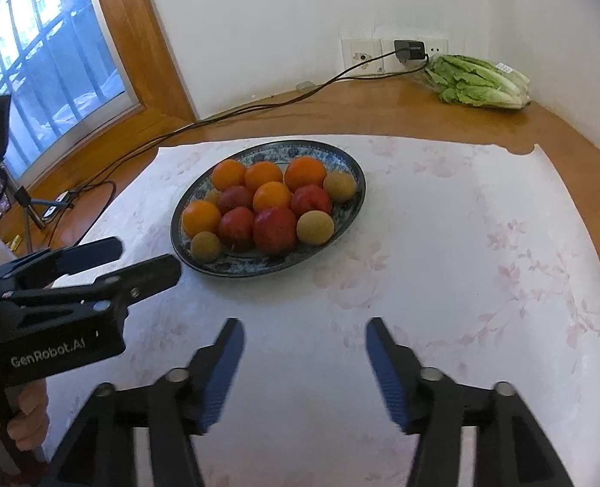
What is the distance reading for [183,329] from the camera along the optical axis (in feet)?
0.57

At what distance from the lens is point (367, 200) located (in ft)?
0.72

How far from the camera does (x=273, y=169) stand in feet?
0.74

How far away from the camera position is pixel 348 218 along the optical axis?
18.7 cm

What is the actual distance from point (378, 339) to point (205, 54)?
554mm

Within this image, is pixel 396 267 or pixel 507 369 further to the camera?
pixel 396 267

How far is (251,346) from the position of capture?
0.515 ft

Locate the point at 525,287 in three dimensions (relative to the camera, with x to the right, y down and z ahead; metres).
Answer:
(0.156, 0.028, 0.133)

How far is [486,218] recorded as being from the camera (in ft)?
0.59

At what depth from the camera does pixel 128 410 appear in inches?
2.13

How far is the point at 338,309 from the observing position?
163 millimetres

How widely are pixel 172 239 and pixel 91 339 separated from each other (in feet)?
0.48

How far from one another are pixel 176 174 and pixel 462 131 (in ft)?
1.29

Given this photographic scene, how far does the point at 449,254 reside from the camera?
16.8 cm

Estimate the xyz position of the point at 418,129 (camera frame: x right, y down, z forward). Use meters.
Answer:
(0.155, -0.152, 0.303)

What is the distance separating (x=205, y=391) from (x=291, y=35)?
0.57 meters

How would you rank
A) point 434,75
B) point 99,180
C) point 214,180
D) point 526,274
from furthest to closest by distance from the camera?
point 99,180 → point 434,75 → point 214,180 → point 526,274

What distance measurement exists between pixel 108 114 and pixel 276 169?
595mm

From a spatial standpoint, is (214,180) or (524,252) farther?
(214,180)

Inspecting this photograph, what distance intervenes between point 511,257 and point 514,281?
0.02 m

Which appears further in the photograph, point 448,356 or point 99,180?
point 99,180

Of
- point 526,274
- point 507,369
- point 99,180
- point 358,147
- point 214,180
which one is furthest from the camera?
point 99,180

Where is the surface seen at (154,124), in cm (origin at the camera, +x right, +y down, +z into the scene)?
(-30.8, -25.5, 46.3)
